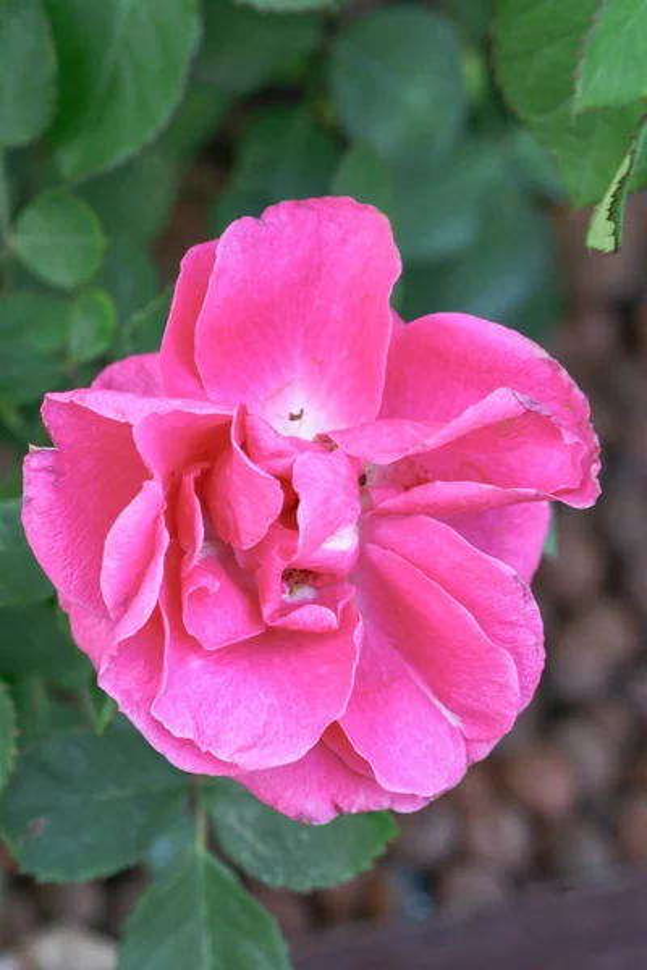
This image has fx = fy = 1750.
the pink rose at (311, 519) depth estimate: 21.4 centimeters
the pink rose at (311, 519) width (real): 7.9 centimeters
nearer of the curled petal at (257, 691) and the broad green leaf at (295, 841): the curled petal
